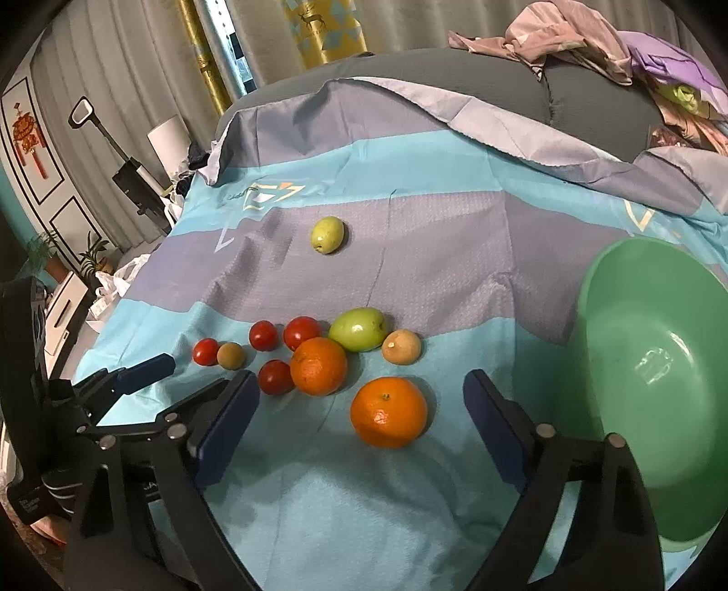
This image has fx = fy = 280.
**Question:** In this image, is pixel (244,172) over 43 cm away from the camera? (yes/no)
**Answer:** Yes

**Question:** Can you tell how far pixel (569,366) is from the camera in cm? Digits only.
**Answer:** 12.1

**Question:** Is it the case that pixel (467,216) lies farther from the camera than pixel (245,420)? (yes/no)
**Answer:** Yes

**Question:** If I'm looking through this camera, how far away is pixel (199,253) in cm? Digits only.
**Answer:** 38.9

